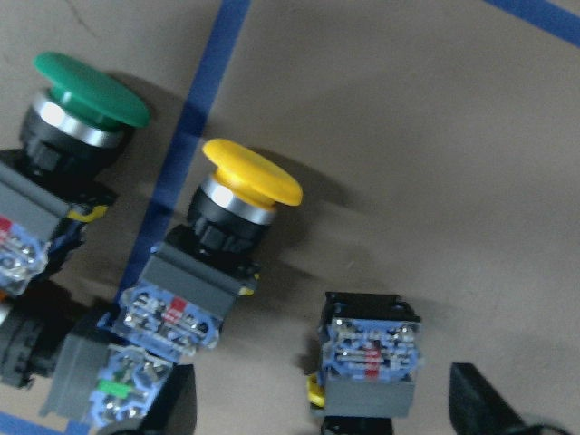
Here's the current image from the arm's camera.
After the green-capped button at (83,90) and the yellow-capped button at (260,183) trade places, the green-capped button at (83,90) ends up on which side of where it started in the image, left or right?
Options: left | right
right

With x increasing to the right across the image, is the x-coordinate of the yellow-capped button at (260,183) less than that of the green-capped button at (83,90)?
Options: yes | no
no

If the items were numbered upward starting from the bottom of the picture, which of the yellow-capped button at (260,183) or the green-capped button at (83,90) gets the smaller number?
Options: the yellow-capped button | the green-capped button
the yellow-capped button

